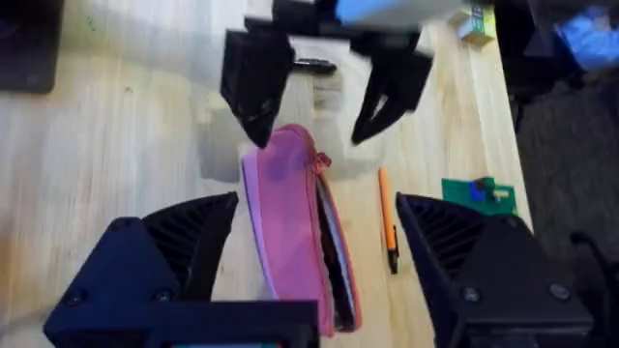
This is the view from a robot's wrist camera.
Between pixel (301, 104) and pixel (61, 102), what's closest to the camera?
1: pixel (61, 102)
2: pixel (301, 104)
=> 1: pixel (61, 102)
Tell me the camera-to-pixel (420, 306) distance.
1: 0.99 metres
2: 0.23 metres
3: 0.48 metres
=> 3: 0.48 metres
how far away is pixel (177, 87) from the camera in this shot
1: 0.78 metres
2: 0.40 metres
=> 2: 0.40 metres
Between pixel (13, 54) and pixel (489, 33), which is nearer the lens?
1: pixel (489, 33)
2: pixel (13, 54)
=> 2: pixel (13, 54)
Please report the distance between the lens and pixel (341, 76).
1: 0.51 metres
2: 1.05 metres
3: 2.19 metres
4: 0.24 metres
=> 1: 0.51 metres
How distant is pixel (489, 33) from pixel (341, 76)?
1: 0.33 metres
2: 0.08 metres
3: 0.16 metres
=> 1: 0.33 metres
